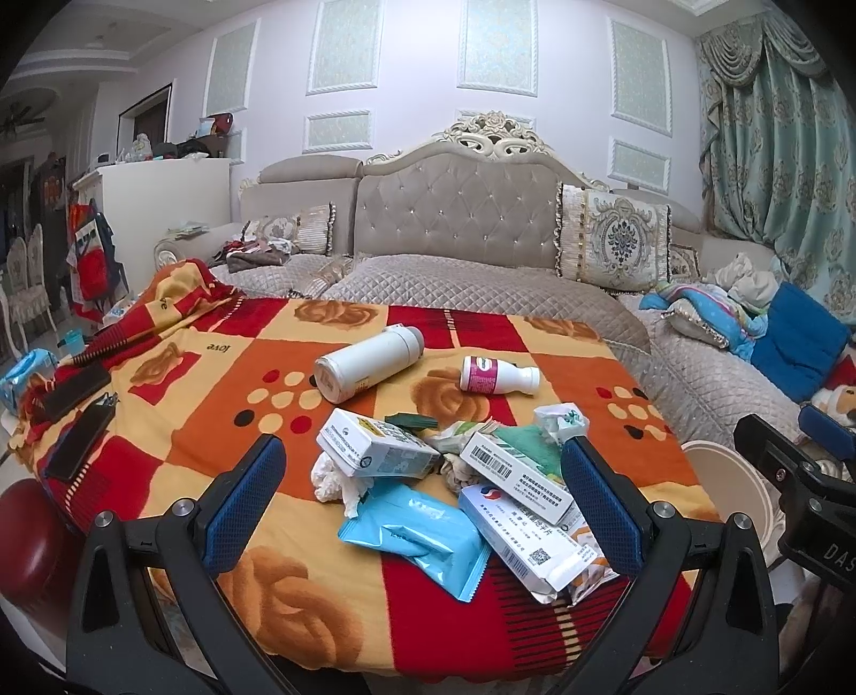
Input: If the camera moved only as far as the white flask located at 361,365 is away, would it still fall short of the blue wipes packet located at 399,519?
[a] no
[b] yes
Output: a
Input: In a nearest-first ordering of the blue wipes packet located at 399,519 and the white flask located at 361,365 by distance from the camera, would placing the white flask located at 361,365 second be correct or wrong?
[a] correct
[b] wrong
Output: a
